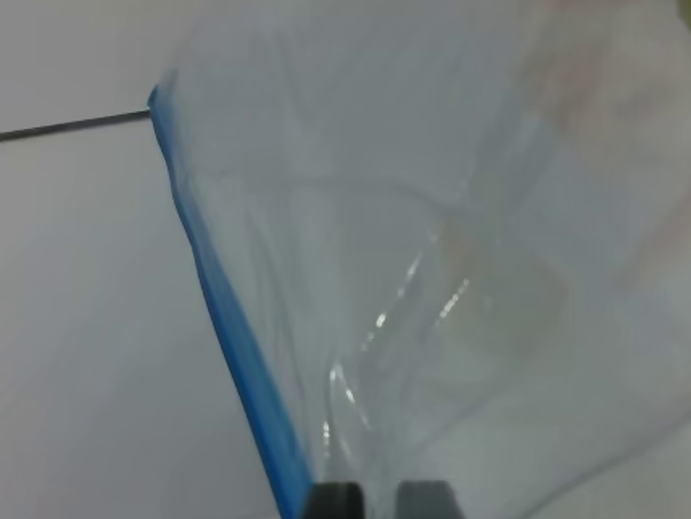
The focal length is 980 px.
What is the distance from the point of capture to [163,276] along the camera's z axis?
2.423 ft

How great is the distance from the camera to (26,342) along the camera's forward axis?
73.0 cm

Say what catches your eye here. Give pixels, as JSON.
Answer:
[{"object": "blue strip", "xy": [232, 366]}]

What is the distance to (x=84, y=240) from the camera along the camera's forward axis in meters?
0.71

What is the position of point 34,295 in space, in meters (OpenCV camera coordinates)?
(-0.226, 0.027, 0.716)

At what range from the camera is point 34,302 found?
71.9cm

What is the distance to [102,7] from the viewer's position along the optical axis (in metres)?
0.61

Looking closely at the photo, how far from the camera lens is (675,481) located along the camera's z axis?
32.4 centimetres

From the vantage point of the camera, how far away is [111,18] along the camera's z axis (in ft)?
2.03

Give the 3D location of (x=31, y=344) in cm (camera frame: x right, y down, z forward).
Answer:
(-23.3, 6.3, 73.2)

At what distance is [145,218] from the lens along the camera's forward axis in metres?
0.71
